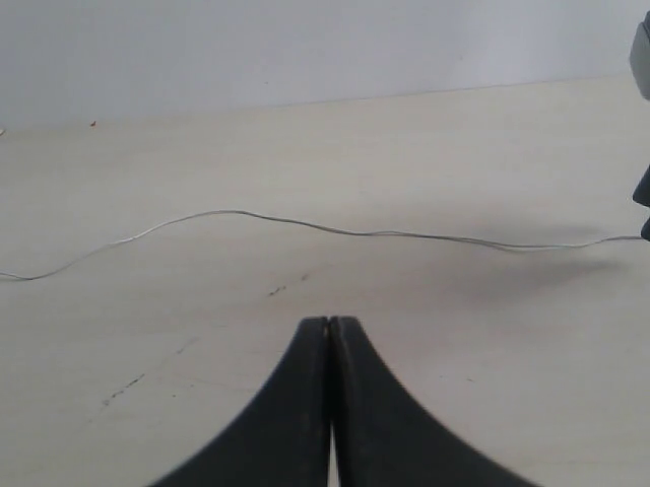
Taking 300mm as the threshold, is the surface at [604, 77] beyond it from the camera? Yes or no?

Yes

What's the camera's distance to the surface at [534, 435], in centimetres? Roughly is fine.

28cm

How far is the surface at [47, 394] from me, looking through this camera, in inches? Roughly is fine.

13in

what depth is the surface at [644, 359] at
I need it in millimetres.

311mm

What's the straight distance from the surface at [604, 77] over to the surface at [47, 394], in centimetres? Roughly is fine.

72cm

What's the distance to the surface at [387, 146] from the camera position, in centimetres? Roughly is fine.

56cm

